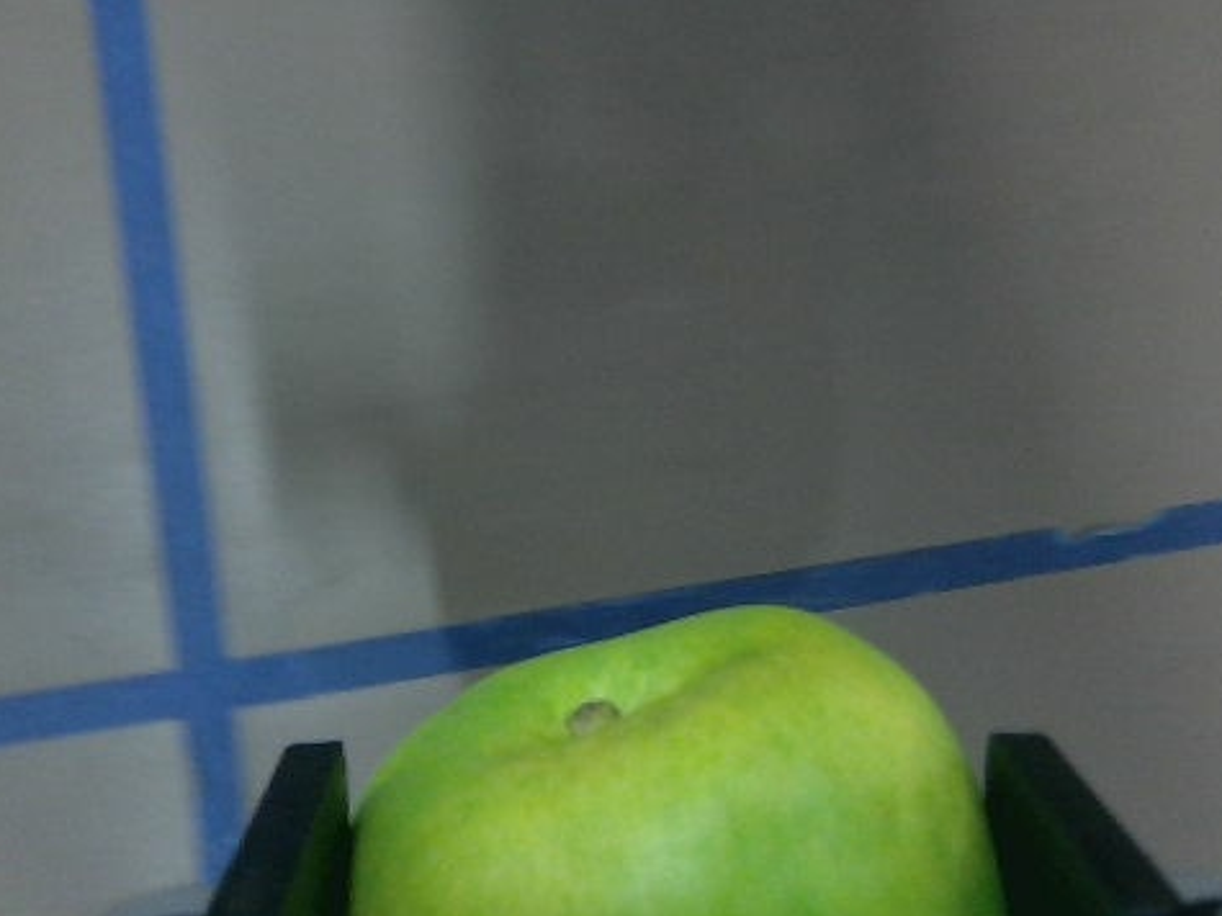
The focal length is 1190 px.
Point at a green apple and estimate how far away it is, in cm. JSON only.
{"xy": [734, 783], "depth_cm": 12.4}
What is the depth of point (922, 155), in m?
0.242
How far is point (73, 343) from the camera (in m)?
0.222
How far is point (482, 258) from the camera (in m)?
0.231
